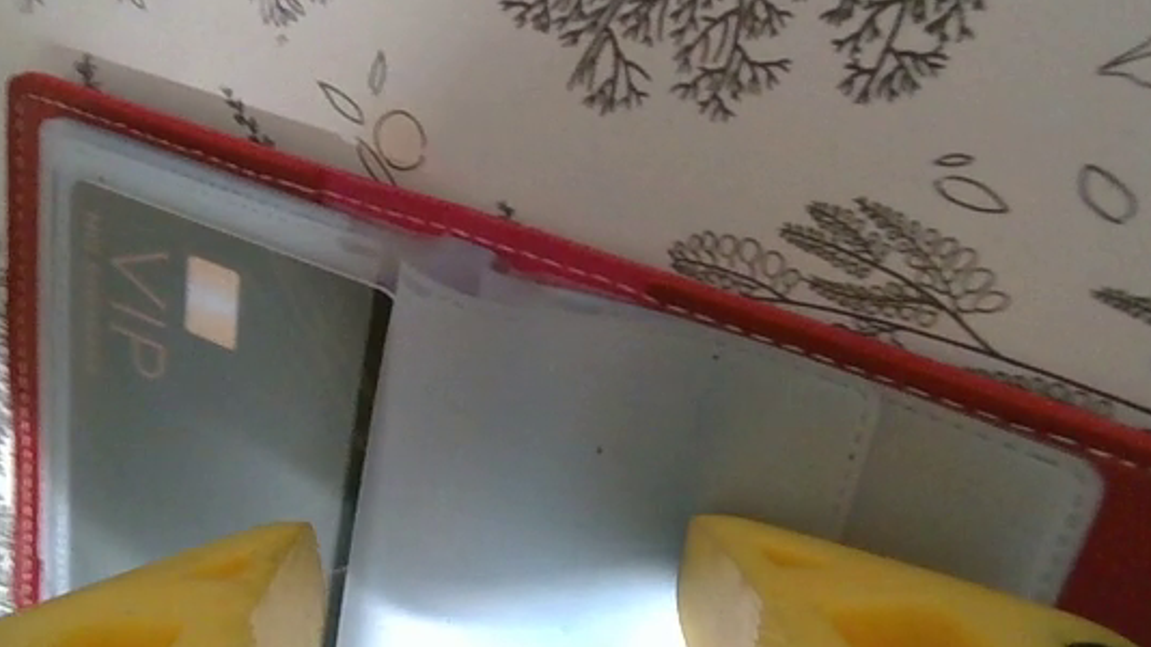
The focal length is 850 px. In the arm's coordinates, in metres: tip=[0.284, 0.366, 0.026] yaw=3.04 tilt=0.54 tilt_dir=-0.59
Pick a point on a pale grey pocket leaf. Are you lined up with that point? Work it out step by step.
Pale grey pocket leaf: pixel (574, 451)
Spot straight below the gripper: (523, 538)
Gap right in the picture ≈ 0.006 m
Gap up in the picture ≈ 0.012 m
Picture right, in the arm's axes = (cos(yaw), sin(yaw)) = (cos(3.04), sin(3.04)) = (-0.995, 0.101)
Picture up, in the arm's axes = (-sin(yaw), cos(yaw)) = (-0.101, -0.995)
Move = gap right × picture right + gap up × picture up = 0.006 × (-0.995, 0.101) + 0.012 × (-0.101, -0.995) = (-0.007, -0.011) m
New position = tip + move = (0.284, 0.366) + (-0.007, -0.011) = (0.277, 0.355) m
Length of the move = √((-0.007)² + (-0.011)²) = 0.013 m
Lined up (within 0.02 m)? 0.013 < 0.02, so yes
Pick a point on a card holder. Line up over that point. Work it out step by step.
Card holder: pixel (770, 311)
Spot straight below the gripper: (523, 538)
Gap right in the picture ≈ 0.024 m
Gap up in the picture ≈ 0.029 m
Picture right, in the arm's axes = (cos(yaw), sin(yaw)) = (cos(3.04), sin(3.04)) = (-0.995, 0.101)
Picture up, in the arm's axes = (-sin(yaw), cos(yaw)) = (-0.101, -0.995)
Move = gap right × picture right + gap up × picture up = 0.024 × (-0.995, 0.101) + 0.029 × (-0.101, -0.995) = (-0.027, -0.026) m
New position = tip + move = (0.284, 0.366) + (-0.027, -0.026) = (0.257, 0.340) m
Length of the move = √((-0.027)² + (-0.026)²) = 0.037 m
Already lined up (within 0.02 m)? 0.037 ≥ 0.02, so no
